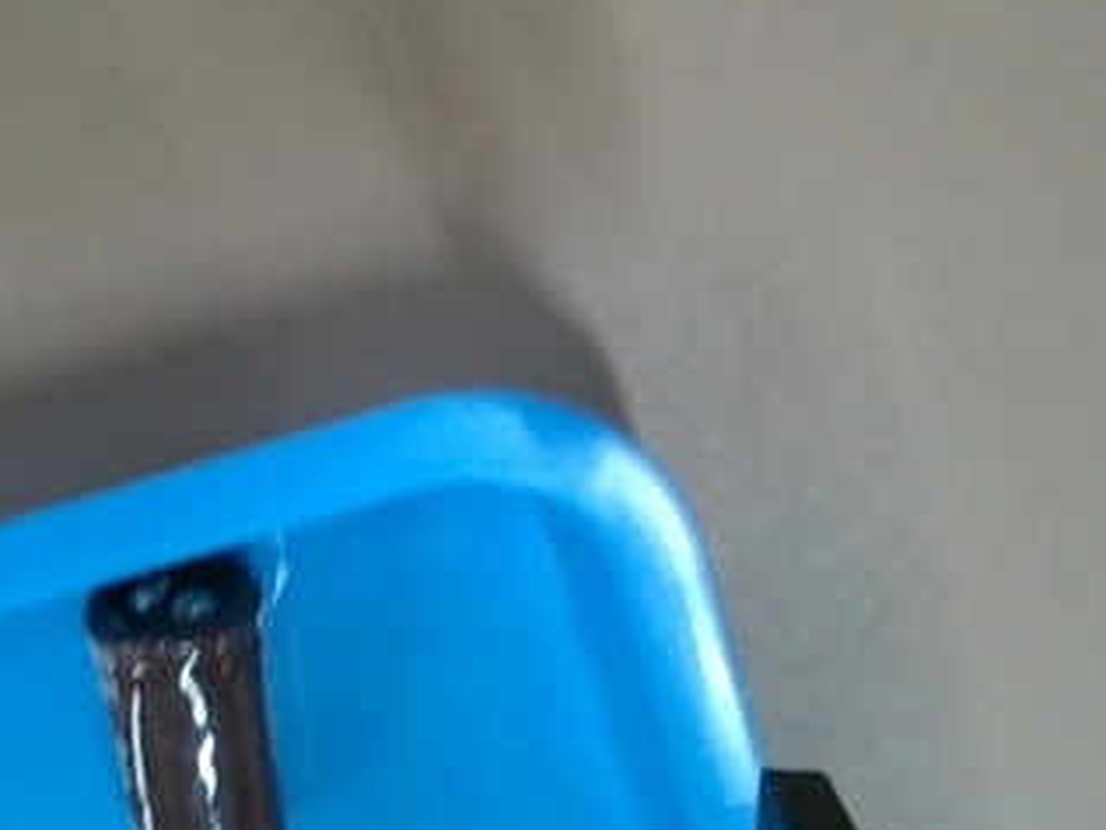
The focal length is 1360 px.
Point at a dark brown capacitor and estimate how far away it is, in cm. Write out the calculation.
Location: (176, 632)
Edge pixels: (124, 769), (269, 742)
Span in the image = sqrt((269 - 124)**2 + (769 - 742)**2) = 147 px
Actual span ~ 2.5 cm
Depth = focal length * actual span / span in the image = 1360 * 2.5 / 147 = 23.1 cm
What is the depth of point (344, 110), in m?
0.218
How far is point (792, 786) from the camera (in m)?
0.144
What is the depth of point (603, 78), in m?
0.217
